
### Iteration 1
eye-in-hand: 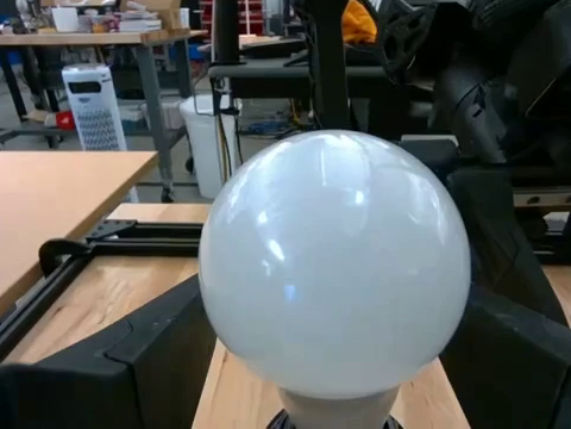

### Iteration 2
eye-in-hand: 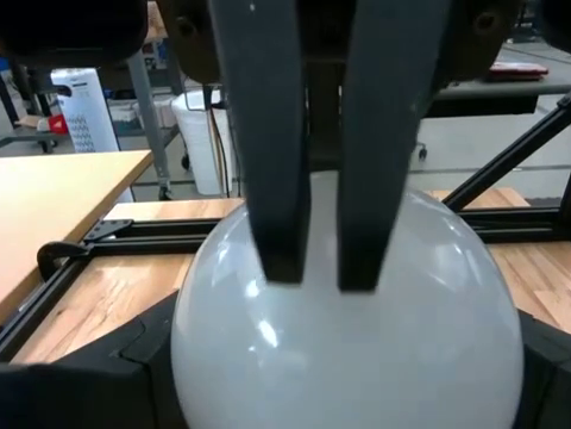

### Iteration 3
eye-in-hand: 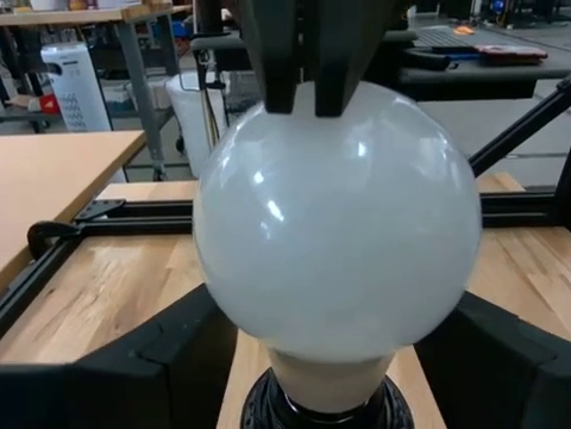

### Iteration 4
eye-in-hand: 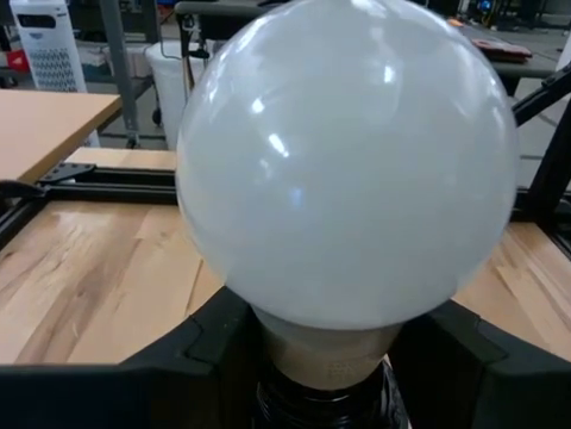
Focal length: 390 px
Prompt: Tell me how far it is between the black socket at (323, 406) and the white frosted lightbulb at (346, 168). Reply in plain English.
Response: That's roughly 6.1 cm.

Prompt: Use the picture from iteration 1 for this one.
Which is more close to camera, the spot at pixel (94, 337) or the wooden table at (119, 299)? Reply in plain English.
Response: The spot at pixel (94, 337), it seems.

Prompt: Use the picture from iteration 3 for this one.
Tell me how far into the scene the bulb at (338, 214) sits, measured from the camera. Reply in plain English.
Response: 5.0 cm.

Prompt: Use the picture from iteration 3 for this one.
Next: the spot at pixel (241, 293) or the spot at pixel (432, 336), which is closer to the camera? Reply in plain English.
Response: The spot at pixel (241, 293) is the nearer one.

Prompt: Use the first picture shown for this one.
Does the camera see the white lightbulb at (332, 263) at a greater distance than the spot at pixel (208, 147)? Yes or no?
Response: no

